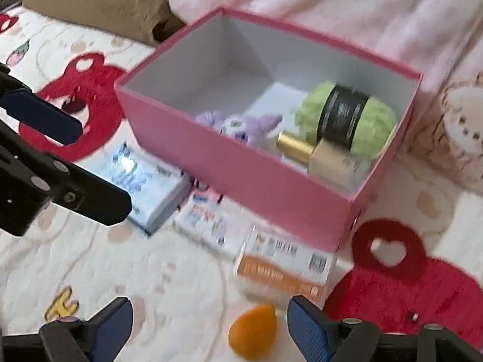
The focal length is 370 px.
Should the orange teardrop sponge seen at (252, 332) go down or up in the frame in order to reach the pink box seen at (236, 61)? up
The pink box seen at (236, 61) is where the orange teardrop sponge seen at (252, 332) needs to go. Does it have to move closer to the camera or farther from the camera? farther
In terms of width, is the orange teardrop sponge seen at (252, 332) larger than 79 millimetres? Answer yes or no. no
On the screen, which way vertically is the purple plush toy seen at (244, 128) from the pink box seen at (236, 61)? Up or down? down
